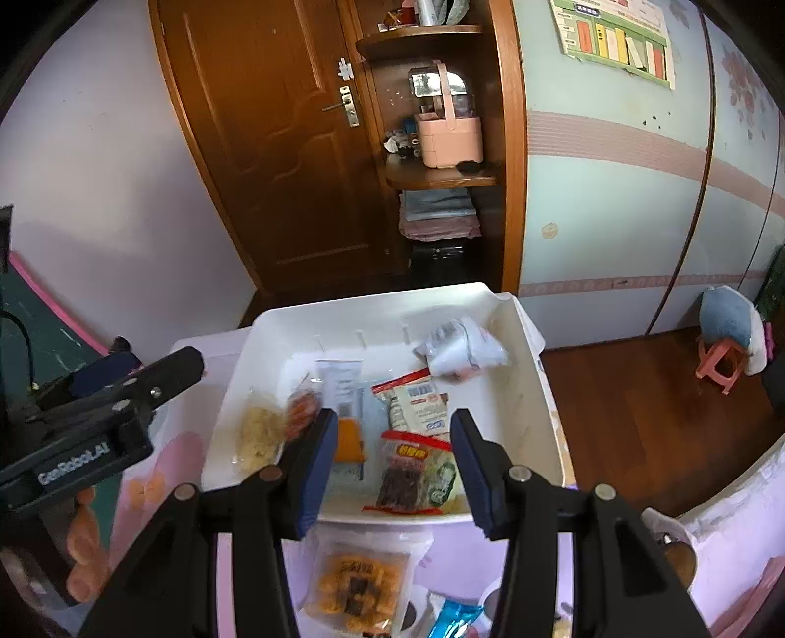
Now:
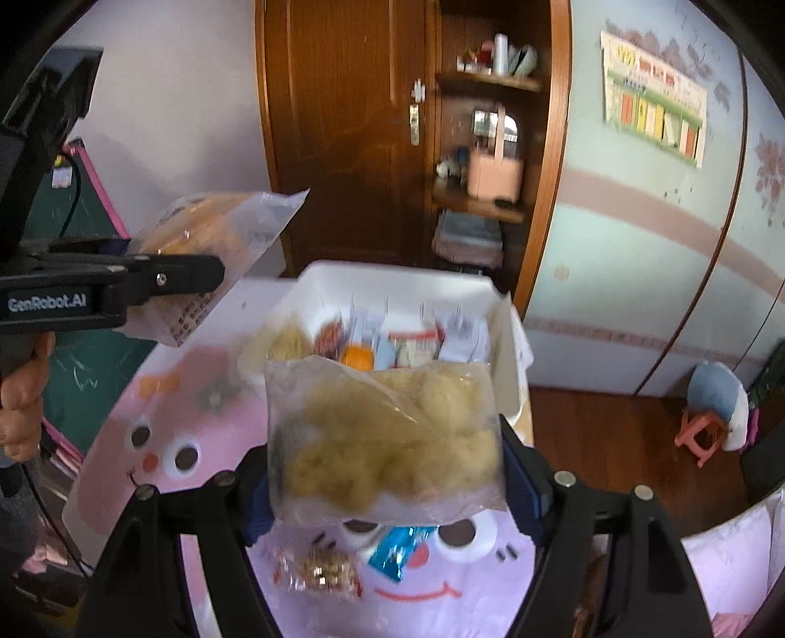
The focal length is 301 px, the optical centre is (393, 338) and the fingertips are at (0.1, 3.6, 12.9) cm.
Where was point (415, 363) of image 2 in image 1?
[413, 419]
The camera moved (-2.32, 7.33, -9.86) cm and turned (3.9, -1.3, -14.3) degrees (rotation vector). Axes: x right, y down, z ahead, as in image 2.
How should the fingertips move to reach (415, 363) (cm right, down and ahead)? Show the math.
Same point in image 1: (413, 419)
Lens distortion: small
With the camera's turn undone = (413, 419) rotated by (-3.9, 1.3, 14.3) degrees = (397, 445)
Disparity in y = 445 − 363 = 82 px
Pixels from centre = 445 − 338 = 107 px
Depth = (focal length × move down − pixels from centre × move ahead) / disparity = (301 × 7.33 − 107 × (-9.86)) / 82 = (2206.33 − (-1055.02)) / 82 = 3261.35 / 82 = 39.8 cm
Right of the camera = (x − centre x) × depth / focal length = (415 − 393) × 39.8 / 301 = 2.9 cm
Down from the camera = (y − centre y) × depth / focal length = (363 − 338) × 39.8 / 301 = 3.3 cm
Offset = (right, down, depth) − fingertips = (2.9, 3.3, 39.8) − (0.1, 3.6, 12.9) = (2.8, -0.3, 26.9) cm
Between the fingers? no
